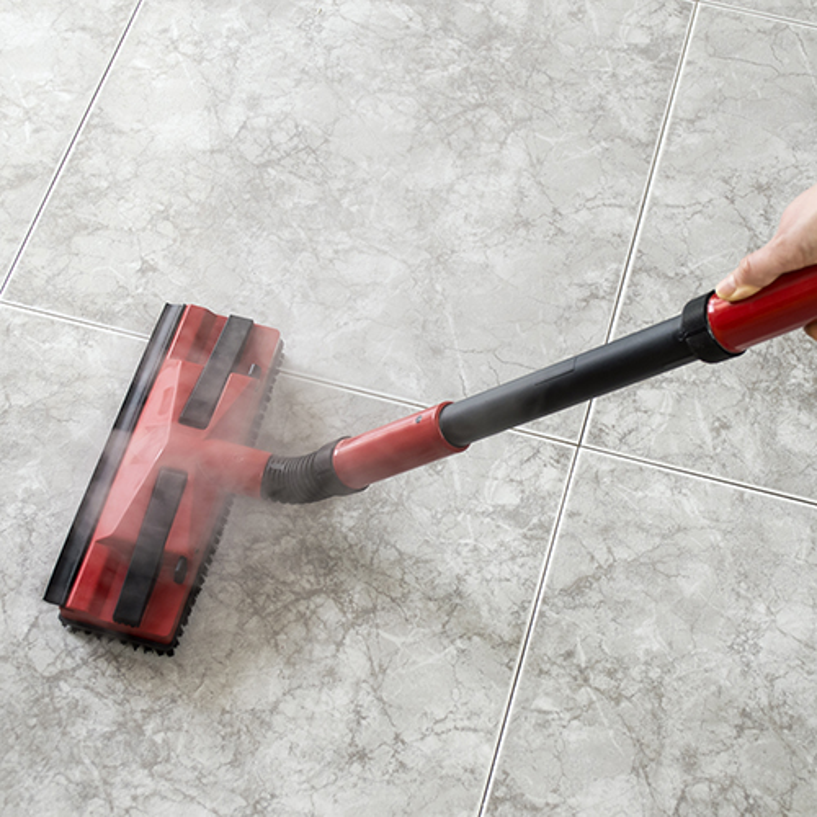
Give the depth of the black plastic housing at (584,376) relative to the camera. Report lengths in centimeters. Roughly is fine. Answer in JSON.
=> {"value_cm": 94}
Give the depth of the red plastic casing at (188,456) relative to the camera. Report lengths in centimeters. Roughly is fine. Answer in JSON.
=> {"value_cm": 115}
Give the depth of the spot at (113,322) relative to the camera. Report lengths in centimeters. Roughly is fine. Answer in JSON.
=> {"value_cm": 132}
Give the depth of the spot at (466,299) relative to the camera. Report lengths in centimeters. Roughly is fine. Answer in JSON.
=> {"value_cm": 134}
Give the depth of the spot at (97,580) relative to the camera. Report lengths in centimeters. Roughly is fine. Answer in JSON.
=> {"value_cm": 114}
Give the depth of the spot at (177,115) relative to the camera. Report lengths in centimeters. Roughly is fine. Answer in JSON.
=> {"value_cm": 142}
